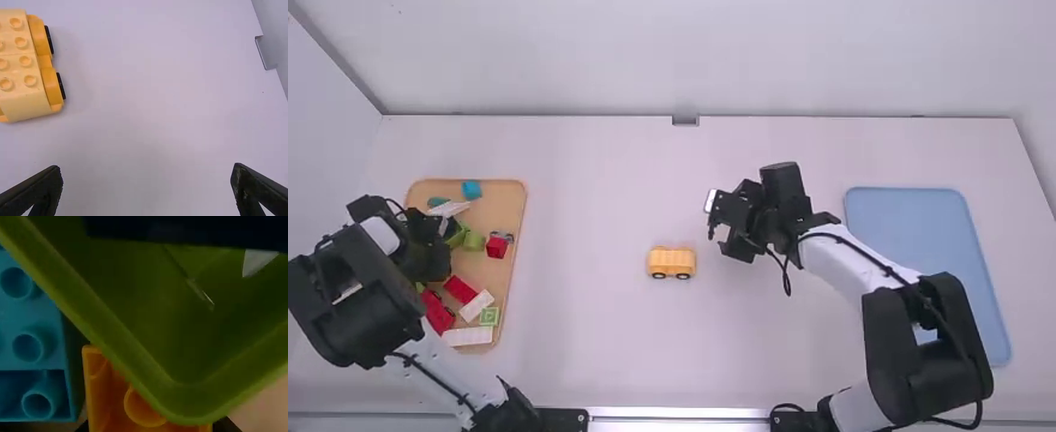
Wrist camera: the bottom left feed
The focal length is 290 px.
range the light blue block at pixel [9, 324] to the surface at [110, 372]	2.9 cm
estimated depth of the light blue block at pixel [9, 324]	7.5 cm
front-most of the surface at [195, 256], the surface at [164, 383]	the surface at [164, 383]
